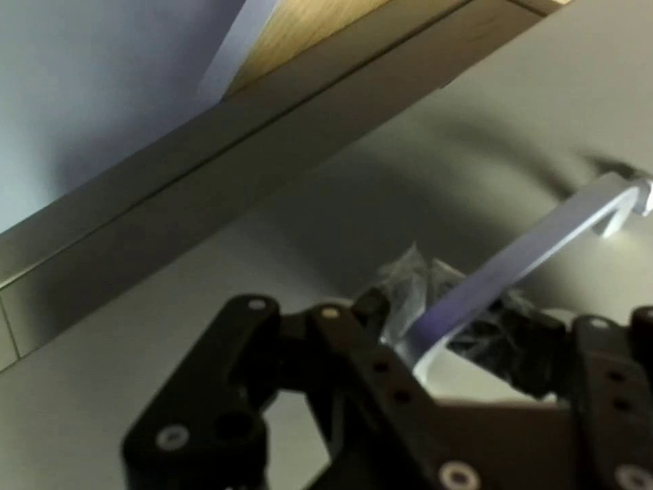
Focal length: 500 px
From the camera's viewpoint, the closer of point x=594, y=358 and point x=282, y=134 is point x=594, y=358.
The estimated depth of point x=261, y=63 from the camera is 33.3 cm.
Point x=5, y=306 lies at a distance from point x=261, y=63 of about 21.1 cm.
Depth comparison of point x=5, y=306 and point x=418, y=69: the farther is point x=418, y=69.
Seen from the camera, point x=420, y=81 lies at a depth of 30.6 cm.
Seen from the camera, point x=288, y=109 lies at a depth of 31.0 cm.
